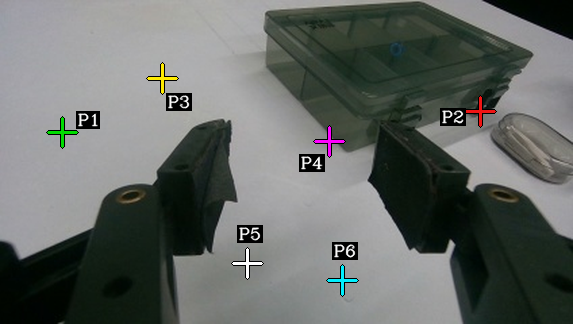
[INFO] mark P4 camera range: 21 cm
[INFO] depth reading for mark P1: 18 cm
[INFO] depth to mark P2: 26 cm
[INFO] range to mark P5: 14 cm
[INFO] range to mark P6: 14 cm
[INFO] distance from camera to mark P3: 24 cm
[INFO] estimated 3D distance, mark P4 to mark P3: 14 cm
